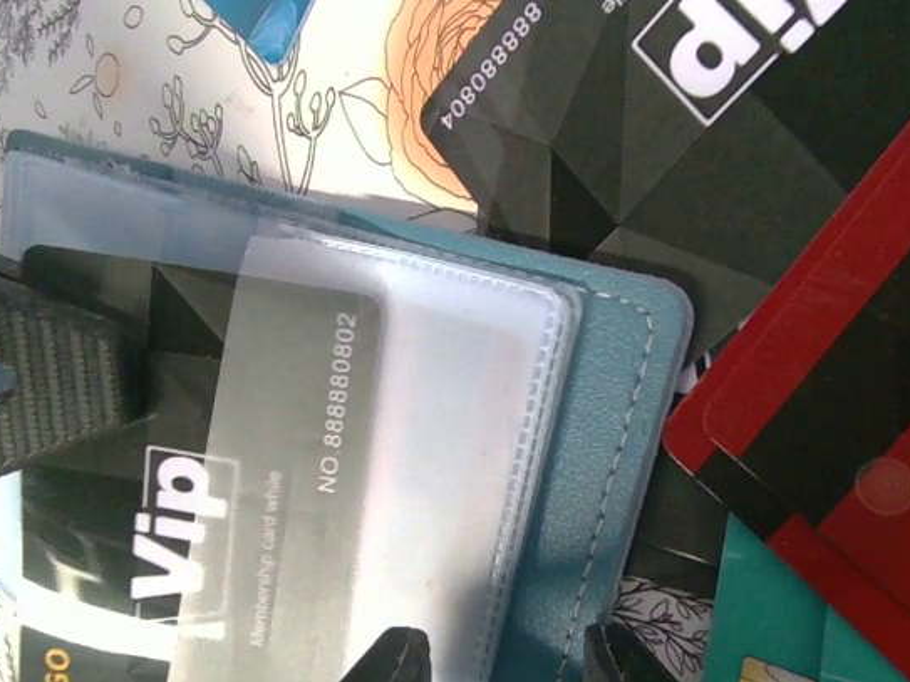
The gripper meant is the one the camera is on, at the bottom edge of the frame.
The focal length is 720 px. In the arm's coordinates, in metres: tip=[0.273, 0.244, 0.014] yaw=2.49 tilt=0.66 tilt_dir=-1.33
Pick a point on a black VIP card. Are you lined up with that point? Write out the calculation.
Black VIP card: at (190, 518)
Where the gripper would land, going straight down: (522, 661)
Gap right in the image ≈ -0.053 m
Gap up in the image ≈ 0.016 m
Image right, in the arm's axes = (cos(yaw), sin(yaw)) = (cos(2.49), sin(2.49)) = (-0.795, 0.606)
Image up, in the arm's axes = (-sin(yaw), cos(yaw)) = (-0.606, -0.795)
Move = gap right × image right + gap up × image up = -0.053 × (-0.795, 0.606) + 0.016 × (-0.606, -0.795) = (0.032, -0.045) m
Goal = tip + move = (0.273, 0.244) + (0.032, -0.045) = (0.305, 0.199) m
Length of the move = √(0.032² + (-0.045)²) = 0.055 m
Lined up (within 0.02 m)? 0.055 ≥ 0.02, so no
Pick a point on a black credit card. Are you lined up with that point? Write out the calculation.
Black credit card: at (659, 133)
Where the gripper would land, going straight down: (522, 661)
Gap right in the image ≈ 0.019 m
Gap up in the image ≈ 0.067 m
Image right, in the arm's axes = (cos(yaw), sin(yaw)) = (cos(2.49), sin(2.49)) = (-0.795, 0.606)
Image up, in the arm's axes = (-sin(yaw), cos(yaw)) = (-0.606, -0.795)
Move = gap right × image right + gap up × image up = 0.019 × (-0.795, 0.606) + 0.067 × (-0.606, -0.795) = (-0.056, -0.042) m
Goal = tip + move = (0.273, 0.244) + (-0.056, -0.042) = (0.217, 0.202) m
Length of the move = √((-0.056)² + (-0.042)²) = 0.070 m
Lined up (within 0.02 m)? 0.070 ≥ 0.02, so no
